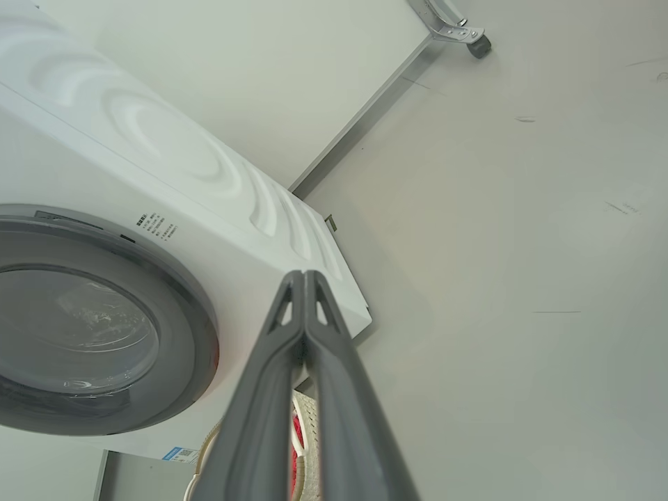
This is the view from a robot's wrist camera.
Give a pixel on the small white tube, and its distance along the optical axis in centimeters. This image doesn't seem to have a small white tube in it.
Point to the caster wheel, then give the depth in centimeters. (478, 46), 80.9 cm
Find a washing machine and give the pixel. (56, 160)
